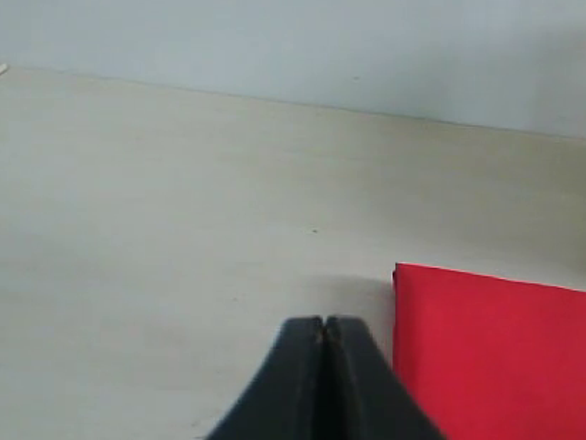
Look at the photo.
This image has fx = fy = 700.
[request] Distance of the point at x=481, y=151 from camera < 40 cm?
A) No B) Yes
[reply] A
[request] How far away does the point at x=478, y=161 sit from the point where this was shot?
A) 60.8 cm B) 122.8 cm
[reply] A
[request] Out of the point at x=552, y=322 and the point at x=389, y=373, which is closer in?
A) the point at x=552, y=322 B) the point at x=389, y=373
[reply] B
[request] What's the spatial distance between the point at x=40, y=60 and the bench at pixel x=87, y=299?
A) 22.7 cm B) 36.8 cm C) 59.9 cm D) 97.4 cm
[reply] B
[request] Tell me if the bench at pixel x=87, y=299 is beyond 26 cm from the camera.
A) Yes B) No
[reply] A
[request] Quick one: depth of the point at x=132, y=148?
A) 41.7 cm B) 58.6 cm
[reply] B
[request] At what distance from the camera does the point at x=12, y=6 appear?
A) 22.0 cm B) 12.6 cm C) 38.6 cm D) 67.5 cm
[reply] D
[request] Could you work out the distance between the point at x=478, y=161 and the point at x=389, y=373?
A) 94.7 cm B) 30.5 cm C) 53.7 cm D) 17.3 cm
[reply] C
